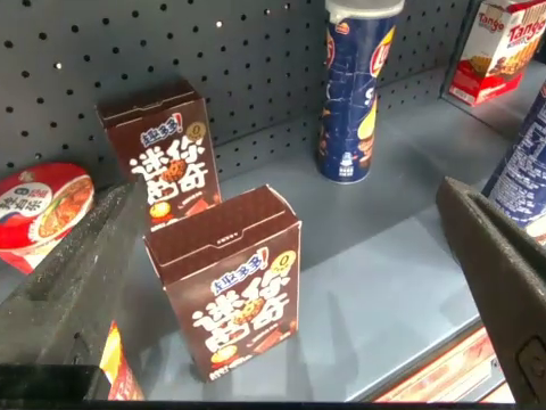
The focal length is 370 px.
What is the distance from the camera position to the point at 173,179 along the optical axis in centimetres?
37.0

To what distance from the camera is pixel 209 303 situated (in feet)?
0.738

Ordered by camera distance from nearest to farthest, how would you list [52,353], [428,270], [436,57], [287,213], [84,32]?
[52,353]
[287,213]
[84,32]
[428,270]
[436,57]

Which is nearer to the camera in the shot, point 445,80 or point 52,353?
point 52,353

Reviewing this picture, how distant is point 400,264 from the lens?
0.385 metres

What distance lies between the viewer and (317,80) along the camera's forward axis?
448 mm

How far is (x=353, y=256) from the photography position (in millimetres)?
391

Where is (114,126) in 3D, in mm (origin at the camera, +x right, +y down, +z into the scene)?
(-131, -64, 304)

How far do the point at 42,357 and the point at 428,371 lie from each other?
1.088ft

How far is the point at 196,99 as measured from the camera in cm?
33.1

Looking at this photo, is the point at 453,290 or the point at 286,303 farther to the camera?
the point at 453,290

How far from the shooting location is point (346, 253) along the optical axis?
1.294ft

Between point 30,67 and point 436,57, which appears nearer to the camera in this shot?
point 30,67

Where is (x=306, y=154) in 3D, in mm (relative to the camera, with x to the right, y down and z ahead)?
(45, -68, 504)

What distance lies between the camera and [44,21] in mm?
273

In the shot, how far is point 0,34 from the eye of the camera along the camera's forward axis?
26.4 centimetres

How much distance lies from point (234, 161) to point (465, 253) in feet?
1.234

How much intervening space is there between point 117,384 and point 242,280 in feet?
0.315

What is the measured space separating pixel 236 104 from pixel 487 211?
1.123 ft

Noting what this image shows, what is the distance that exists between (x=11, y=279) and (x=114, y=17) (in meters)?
0.285

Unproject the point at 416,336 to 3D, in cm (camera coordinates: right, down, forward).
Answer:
(12.8, 11.7, 33.3)

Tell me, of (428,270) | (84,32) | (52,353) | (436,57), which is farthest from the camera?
(436,57)

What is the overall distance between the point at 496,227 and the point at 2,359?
0.368 ft
